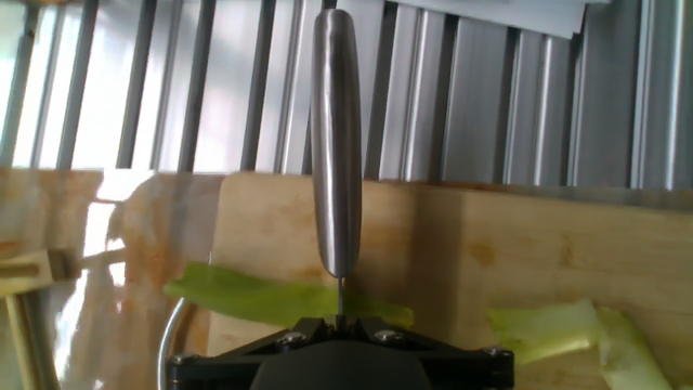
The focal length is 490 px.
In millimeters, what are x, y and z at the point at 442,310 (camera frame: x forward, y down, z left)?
(281, 69, -53)

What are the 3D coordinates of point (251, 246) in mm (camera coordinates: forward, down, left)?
(289, 33, 58)

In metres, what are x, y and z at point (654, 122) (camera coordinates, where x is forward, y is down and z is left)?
(0.306, -0.042, -0.190)

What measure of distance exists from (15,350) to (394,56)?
0.303 metres

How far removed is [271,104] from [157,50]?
0.277 feet

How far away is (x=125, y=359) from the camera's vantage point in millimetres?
304

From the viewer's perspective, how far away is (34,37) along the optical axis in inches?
12.94

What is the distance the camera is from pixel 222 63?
12.65 inches

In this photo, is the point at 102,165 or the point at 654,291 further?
the point at 102,165

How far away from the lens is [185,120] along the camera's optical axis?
0.319 metres

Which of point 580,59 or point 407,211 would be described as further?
point 580,59

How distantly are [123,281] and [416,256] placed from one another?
7.21 inches

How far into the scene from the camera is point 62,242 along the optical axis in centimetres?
31.3

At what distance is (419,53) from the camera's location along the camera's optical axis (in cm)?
31.7

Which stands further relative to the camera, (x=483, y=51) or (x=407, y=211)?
(x=483, y=51)

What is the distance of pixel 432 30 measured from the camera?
317 mm

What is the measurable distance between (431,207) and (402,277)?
45mm

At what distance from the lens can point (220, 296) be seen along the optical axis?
27.9cm

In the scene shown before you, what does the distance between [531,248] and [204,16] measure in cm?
25.3

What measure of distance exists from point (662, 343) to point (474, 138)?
0.157 metres

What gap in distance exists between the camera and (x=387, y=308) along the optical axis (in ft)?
0.919
